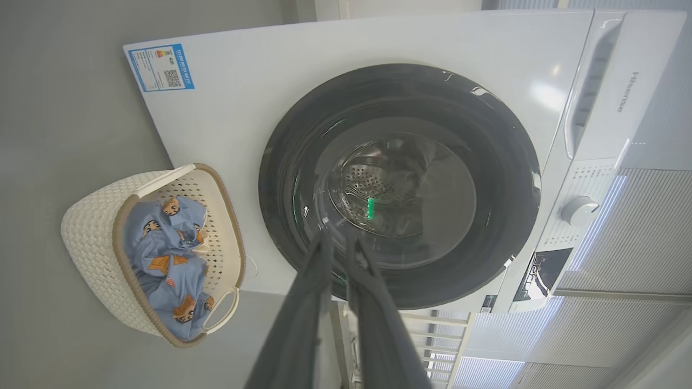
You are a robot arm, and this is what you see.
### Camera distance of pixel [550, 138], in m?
0.379 m.

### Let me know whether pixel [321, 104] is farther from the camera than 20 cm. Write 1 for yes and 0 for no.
1

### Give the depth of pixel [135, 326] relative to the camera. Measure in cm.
41.2 cm.

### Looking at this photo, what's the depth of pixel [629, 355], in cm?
158.4 cm.

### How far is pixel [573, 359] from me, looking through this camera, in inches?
65.9 in.

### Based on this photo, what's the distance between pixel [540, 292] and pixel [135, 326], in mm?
756 mm.

